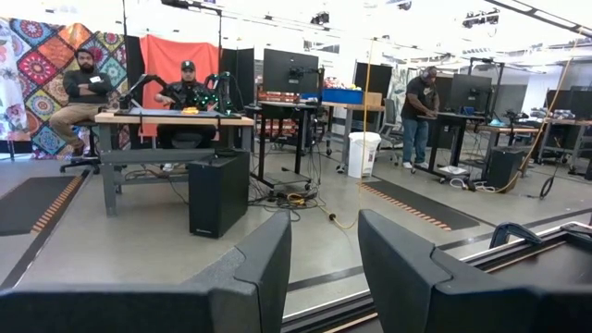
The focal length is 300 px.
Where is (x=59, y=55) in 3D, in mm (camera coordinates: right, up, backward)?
(-2475, 1184, -3071)

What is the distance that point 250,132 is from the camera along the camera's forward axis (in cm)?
242.2

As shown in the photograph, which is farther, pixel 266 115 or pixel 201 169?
pixel 266 115

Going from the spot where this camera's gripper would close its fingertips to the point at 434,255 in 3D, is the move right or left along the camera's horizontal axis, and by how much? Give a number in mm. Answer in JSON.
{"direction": "right", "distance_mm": 21}

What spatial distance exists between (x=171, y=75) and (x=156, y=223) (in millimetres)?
1781

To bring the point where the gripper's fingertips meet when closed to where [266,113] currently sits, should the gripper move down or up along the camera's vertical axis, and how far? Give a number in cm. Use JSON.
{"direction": "up", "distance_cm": 54.6}

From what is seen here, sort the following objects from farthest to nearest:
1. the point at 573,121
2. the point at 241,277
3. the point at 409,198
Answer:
the point at 573,121
the point at 409,198
the point at 241,277

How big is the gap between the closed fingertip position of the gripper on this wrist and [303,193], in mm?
2822

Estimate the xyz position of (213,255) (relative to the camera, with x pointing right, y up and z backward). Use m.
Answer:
(-0.521, -0.528, -1.826)

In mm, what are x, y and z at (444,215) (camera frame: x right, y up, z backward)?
(1347, -422, -2753)

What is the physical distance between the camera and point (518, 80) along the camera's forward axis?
15.552 feet

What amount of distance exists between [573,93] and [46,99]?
22.313 ft

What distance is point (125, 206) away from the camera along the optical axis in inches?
94.03

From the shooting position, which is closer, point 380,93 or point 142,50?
point 142,50

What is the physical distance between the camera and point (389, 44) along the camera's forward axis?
468.9cm

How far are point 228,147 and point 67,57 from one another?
7.370 ft

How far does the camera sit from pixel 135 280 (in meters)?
1.54

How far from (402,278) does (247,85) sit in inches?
135.88

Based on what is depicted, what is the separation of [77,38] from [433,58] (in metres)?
4.82

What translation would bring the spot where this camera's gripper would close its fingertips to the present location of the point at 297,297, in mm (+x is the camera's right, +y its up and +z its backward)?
(-16, -639, -1426)

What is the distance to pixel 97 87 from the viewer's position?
111.42 inches

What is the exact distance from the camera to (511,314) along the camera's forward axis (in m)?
0.04

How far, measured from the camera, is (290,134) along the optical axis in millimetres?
3592

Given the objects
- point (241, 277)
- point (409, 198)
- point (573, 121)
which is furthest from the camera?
point (573, 121)

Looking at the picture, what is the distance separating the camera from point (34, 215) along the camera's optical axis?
84.39 inches

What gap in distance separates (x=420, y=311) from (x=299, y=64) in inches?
111.93
